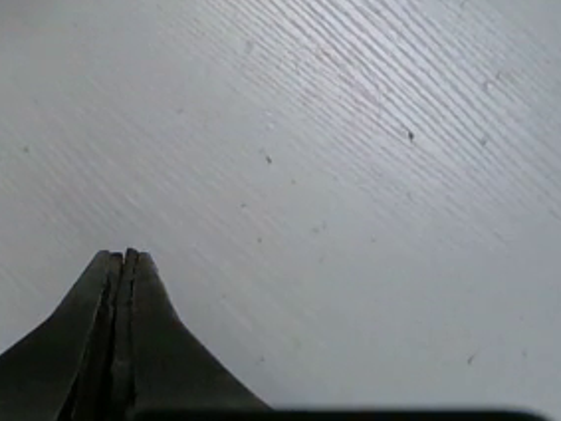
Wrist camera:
Range to the spot at pixel (288, 10)?
around 13.5 inches

Check: the spot at pixel (290, 82) nearer than 33 inches to camera?
yes

Assess if the spot at pixel (94, 346) is at a larger distance from the camera than the spot at pixel (161, 78).
no

I need to know which of the spot at pixel (0, 420) and the spot at pixel (48, 296) is farther from the camera.
the spot at pixel (48, 296)

What's the camera depth reading for the spot at pixel (296, 316)?
around 13.8 inches

